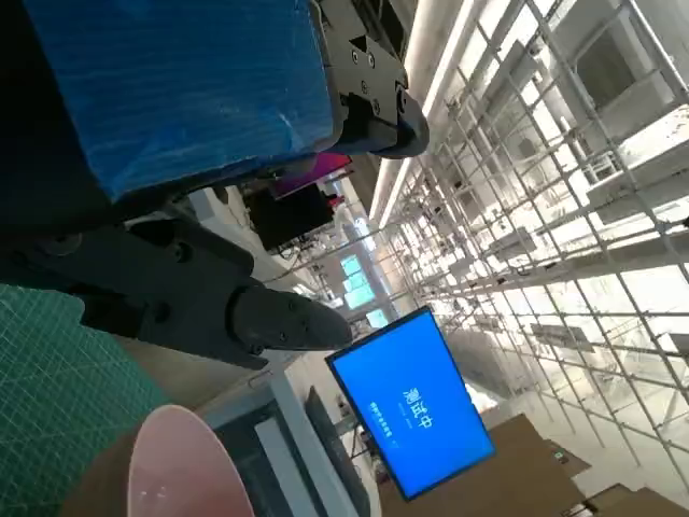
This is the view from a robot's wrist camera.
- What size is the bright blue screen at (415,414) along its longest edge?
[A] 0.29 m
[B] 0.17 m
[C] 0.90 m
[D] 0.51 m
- [D]
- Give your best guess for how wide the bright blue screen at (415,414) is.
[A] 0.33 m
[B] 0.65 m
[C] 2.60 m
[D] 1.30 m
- [A]
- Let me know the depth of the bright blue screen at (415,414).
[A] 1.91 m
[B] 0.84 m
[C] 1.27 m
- [C]
